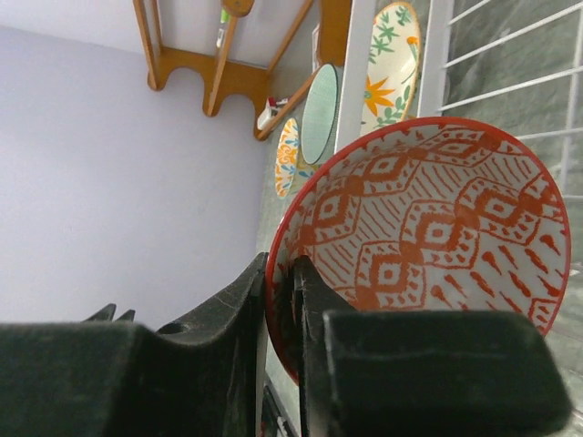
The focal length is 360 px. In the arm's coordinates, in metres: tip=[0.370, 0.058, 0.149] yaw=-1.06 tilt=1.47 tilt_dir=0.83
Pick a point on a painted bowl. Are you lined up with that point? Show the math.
Painted bowl: at (435, 213)
Spot straight below the gripper: (419, 266)
Error right in the image ≈ 0.012 m
Error up in the image ≈ 0.023 m
Image right, in the arm's axes = (cos(yaw), sin(yaw)) = (cos(-1.06), sin(-1.06)) = (0.489, -0.872)
Image up, in the arm's axes = (-sin(yaw), cos(yaw)) = (0.872, 0.489)
Move = error right × image right + error up × image up = 0.012 × (0.489, -0.872) + 0.023 × (0.872, 0.489) = (0.026, 0.001) m
Goal = tip + move = (0.370, 0.058) + (0.026, 0.001) = (0.396, 0.059) m
Length of the move = √(0.026² + 0.001²) = 0.026 m
Lined up (within 0.02 m)? 0.026 ≥ 0.02, so no
